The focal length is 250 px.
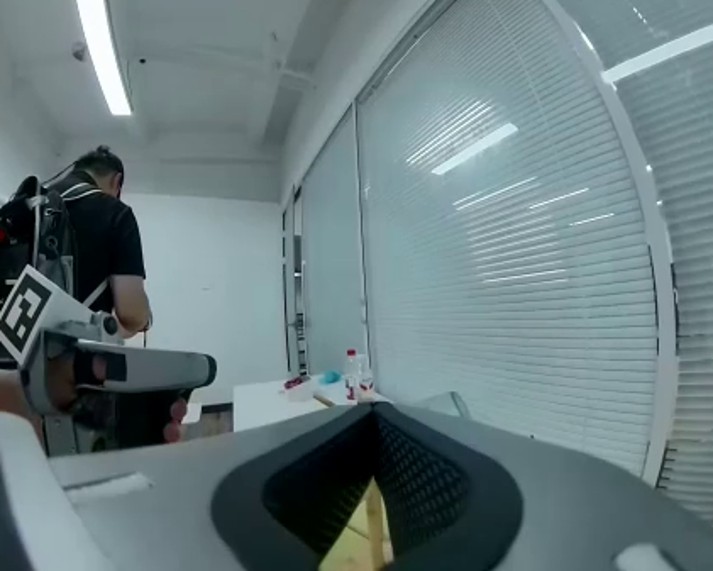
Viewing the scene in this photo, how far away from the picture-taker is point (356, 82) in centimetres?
131.3

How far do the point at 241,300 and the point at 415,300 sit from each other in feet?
8.59

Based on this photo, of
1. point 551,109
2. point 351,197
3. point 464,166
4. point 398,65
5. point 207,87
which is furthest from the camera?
point 207,87

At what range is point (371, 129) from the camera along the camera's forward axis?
120.1 centimetres

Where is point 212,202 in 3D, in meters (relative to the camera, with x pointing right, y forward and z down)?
(-1.813, 2.939, -1.022)

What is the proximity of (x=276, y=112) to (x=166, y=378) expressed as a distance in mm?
3468

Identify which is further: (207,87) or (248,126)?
(248,126)

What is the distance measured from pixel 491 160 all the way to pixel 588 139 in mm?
268

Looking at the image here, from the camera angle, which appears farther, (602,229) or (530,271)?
(530,271)

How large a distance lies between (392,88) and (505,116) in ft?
2.34

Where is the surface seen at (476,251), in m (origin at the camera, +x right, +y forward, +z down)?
(0.345, 0.683, -0.098)

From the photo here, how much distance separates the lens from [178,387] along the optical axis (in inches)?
5.97

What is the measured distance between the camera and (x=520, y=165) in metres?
0.54

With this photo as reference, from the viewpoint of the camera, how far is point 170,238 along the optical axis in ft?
8.95

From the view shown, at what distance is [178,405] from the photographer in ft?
0.56

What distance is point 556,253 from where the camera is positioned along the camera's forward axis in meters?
0.48

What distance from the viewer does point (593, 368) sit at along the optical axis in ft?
1.30

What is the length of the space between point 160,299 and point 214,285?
666mm

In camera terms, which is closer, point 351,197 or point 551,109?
point 551,109

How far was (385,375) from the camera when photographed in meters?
1.14

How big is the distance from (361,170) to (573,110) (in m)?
1.04

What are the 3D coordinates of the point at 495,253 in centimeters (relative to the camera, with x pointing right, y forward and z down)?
(37.4, 62.8, -8.7)

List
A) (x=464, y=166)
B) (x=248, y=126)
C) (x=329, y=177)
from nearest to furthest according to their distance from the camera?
(x=464, y=166) → (x=329, y=177) → (x=248, y=126)
